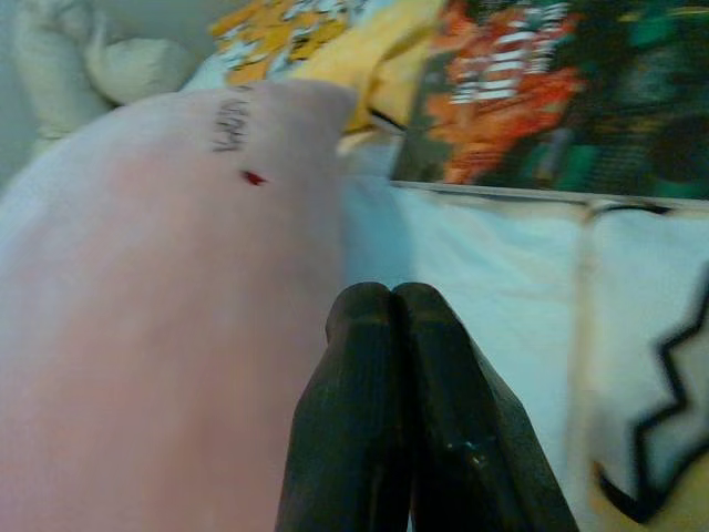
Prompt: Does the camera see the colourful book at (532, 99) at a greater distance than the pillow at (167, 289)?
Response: Yes.

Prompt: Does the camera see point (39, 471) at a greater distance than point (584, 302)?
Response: No.

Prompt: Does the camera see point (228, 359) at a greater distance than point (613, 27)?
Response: No.

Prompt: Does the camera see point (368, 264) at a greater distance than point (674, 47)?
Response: Yes.

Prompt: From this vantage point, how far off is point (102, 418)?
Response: ~13.7 centimetres.

